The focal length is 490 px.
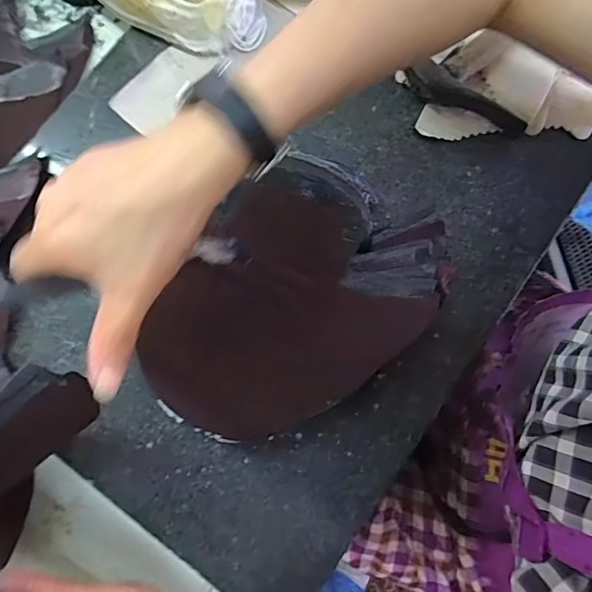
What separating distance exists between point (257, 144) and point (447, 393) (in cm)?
24.2

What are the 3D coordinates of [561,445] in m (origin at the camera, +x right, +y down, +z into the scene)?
(0.155, 0.087, 0.288)

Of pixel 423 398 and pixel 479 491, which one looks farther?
pixel 479 491

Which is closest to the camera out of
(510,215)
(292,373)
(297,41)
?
(297,41)

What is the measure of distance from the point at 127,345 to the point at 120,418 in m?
0.16

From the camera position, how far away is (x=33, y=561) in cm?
37.5

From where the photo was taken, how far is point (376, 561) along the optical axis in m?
0.50

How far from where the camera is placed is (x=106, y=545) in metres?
0.38

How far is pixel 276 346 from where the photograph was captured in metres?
0.34

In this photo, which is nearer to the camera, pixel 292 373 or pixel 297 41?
pixel 297 41

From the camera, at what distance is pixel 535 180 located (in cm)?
39.5

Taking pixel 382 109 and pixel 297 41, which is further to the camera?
pixel 382 109

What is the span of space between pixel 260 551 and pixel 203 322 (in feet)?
0.56

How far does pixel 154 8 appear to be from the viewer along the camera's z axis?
0.39m

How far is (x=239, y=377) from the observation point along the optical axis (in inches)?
13.39

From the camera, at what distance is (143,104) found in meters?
0.41

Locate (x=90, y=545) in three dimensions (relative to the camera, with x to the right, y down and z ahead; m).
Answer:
(-0.158, 0.192, 0.378)

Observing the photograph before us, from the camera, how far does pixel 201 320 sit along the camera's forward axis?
13.15 inches

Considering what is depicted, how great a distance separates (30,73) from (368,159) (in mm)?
313

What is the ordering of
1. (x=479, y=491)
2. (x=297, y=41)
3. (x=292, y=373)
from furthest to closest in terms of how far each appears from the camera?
(x=479, y=491) → (x=292, y=373) → (x=297, y=41)

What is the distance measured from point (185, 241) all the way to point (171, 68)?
260 millimetres

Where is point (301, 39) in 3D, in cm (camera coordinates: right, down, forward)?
(0.2, -12.2, 23.4)

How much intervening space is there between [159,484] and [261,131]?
270mm
